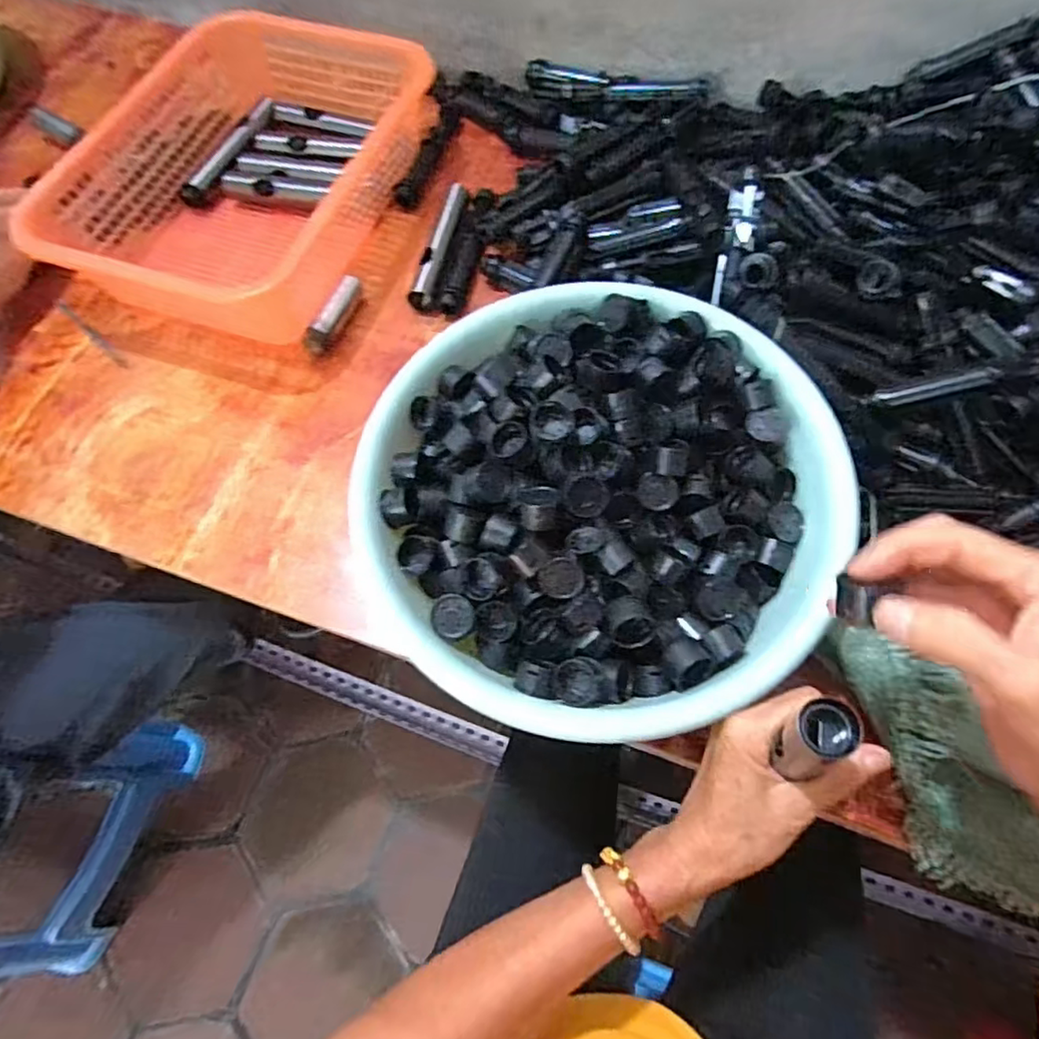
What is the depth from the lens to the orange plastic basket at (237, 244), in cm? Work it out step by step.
Edge pixels: (306, 20), (160, 314)
Actual span across the line of sight ≈ 30.4 cm
Span in pixels = √((306 - 160)² + (314 - 20)²) = 328 px
Focal length ≈ 630 px
Depth = focal length · actual span / span in pixels = 630 · 30.4 / 328 = 58.4 cm
